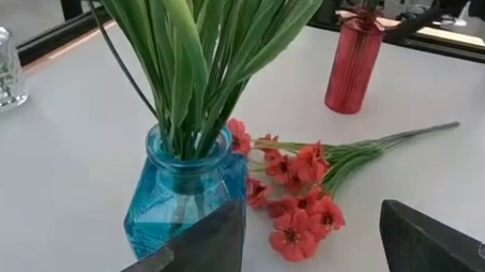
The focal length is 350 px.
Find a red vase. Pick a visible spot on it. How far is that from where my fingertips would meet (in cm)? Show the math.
Where the fingertips would meet: pixel (312, 218), depth ≈ 11.0 cm
Red vase: pixel (361, 34), depth ≈ 40.4 cm
Ahead = object depth - fingertip depth = 40.4 - 11.0 = 29.4 cm
Right of the fingertips ≈ 8.4 cm
Down from the fingertips ≈ -16.3 cm
Straight-line distance = √(ahead² + right² + down²) = √(29.4² + 8.4² + (-16.3)²) = 34.6 cm
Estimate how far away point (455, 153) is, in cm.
43.3
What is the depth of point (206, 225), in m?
0.086
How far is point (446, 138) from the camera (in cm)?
45.6
